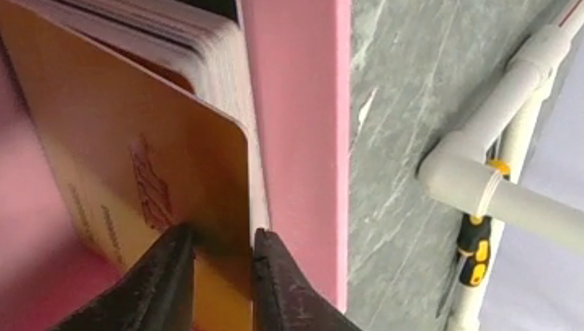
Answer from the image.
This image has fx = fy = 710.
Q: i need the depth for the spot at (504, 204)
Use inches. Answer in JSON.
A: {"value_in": 17.6}
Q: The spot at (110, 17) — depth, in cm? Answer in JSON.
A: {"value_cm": 13.3}
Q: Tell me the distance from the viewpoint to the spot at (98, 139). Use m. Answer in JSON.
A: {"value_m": 0.145}
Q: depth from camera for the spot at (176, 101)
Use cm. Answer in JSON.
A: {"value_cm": 11.7}
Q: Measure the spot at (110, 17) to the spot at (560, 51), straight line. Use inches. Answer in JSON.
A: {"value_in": 21.1}
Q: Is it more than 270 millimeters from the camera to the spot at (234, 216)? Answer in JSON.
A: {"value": false}
